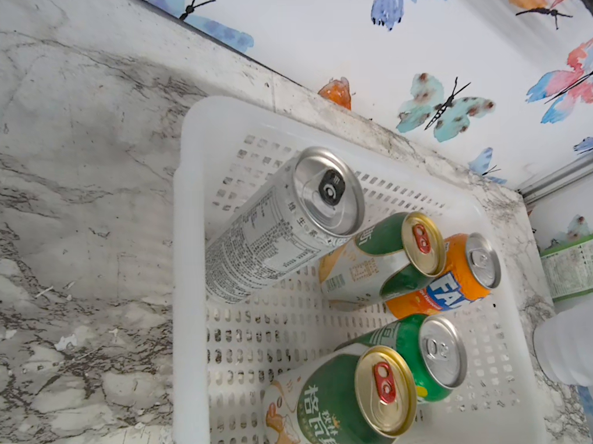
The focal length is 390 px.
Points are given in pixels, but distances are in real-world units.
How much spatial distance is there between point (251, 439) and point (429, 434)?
19.8 centimetres

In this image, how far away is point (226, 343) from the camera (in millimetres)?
310

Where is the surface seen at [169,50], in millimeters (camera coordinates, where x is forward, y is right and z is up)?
(402, -120, 151)

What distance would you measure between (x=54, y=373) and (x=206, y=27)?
35.4cm

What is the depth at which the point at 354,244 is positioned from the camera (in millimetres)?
348

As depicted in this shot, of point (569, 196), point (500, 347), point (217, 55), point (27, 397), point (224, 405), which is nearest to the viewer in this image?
point (27, 397)

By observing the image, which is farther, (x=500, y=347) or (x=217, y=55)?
(x=217, y=55)

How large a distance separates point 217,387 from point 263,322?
0.07 meters

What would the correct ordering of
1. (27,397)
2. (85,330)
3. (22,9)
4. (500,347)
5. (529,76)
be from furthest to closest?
(529,76) > (500,347) > (22,9) > (85,330) > (27,397)

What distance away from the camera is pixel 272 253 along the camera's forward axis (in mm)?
243

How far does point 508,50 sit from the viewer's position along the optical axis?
0.51 m

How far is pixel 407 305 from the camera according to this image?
39.4cm

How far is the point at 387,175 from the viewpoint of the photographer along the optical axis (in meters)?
0.36

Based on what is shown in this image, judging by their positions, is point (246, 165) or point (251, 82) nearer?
point (246, 165)

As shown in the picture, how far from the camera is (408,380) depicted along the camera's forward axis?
0.814 ft

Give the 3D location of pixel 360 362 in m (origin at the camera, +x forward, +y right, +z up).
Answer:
(0.235, 0.040, -0.083)

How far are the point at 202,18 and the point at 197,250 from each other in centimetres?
31.3

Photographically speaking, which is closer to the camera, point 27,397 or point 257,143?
point 27,397

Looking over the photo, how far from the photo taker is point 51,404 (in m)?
0.24

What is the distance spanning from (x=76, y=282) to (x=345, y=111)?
1.233ft

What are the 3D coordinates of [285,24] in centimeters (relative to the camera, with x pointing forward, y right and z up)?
(45.6, -1.0, 20.0)

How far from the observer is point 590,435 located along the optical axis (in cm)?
59.2

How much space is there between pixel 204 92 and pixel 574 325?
1.854ft
